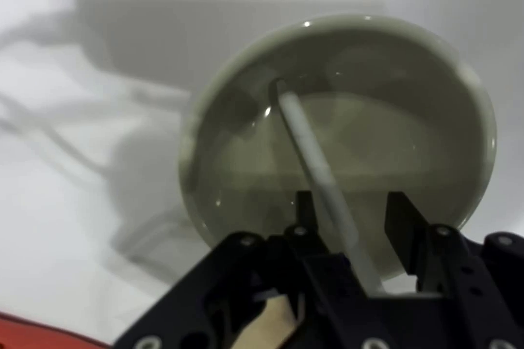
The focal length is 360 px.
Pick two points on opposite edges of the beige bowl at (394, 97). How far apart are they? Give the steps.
Real size ≈ 13.2 cm
Edge pixels: (193, 111), (492, 168)
Size in pixels = √((492 - 193)² + (168 - 111)²) = 304 px
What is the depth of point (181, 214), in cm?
23.9
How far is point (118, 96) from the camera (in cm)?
19.7
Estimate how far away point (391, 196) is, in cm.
16.1
